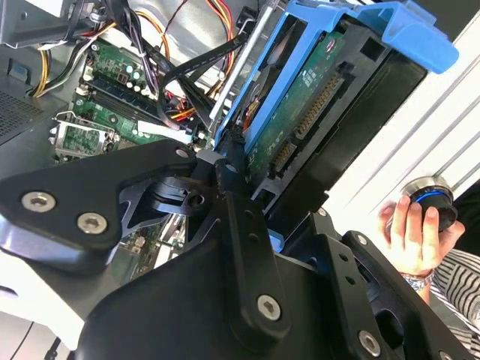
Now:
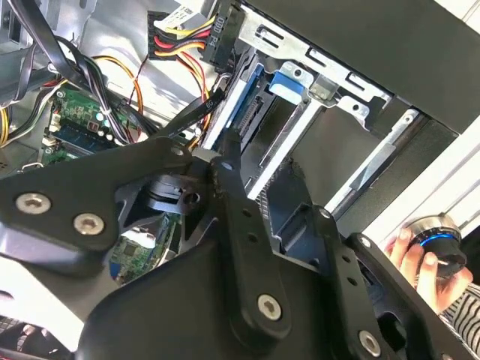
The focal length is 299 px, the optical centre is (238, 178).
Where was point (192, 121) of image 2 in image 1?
[222, 53]
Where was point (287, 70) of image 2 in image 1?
out of view
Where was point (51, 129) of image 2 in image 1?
[85, 78]
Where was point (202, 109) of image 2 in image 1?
[230, 44]
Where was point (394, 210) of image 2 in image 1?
[391, 170]
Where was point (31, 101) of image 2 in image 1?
[67, 55]
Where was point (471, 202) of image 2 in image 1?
[462, 163]
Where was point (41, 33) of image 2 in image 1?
out of view
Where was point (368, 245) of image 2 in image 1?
on the gripper
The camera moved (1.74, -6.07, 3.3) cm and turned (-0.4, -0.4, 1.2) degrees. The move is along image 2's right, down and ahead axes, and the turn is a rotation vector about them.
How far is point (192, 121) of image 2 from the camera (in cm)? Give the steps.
Same point in image 1: (222, 53)
Lens distortion: small
Corrected for the turn = (222, 53) rotated by (0.4, 0.4, -1.2) degrees = (221, 51)
Disparity in y = 51 - 121 = -70 px
Pixels from centre = 51 - 178 = -127 px
Depth = (focal length * move down - pixels from centre * move ahead) / disparity = (299 * (-6.07) - (-127) * 3.3) / (-70) = (-1814.93 - (-419.1)) / (-70) = -1395.83 / (-70) = 19.9 cm
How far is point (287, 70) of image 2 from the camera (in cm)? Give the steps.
Same point in image 1: out of view, so can't triangulate
Depth by eye ~ 14.3 cm
